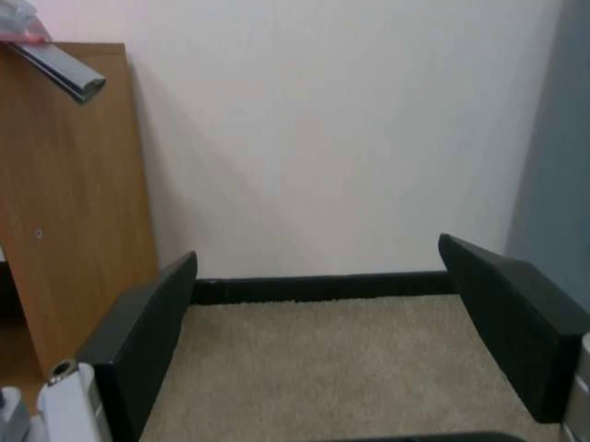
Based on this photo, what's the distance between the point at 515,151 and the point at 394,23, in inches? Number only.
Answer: 13.6
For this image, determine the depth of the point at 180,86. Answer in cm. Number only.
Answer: 57.4
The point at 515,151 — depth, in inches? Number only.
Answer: 25.4
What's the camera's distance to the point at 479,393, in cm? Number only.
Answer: 54.7
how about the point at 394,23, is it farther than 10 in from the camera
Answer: Yes.
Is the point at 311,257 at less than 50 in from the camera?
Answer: Yes.
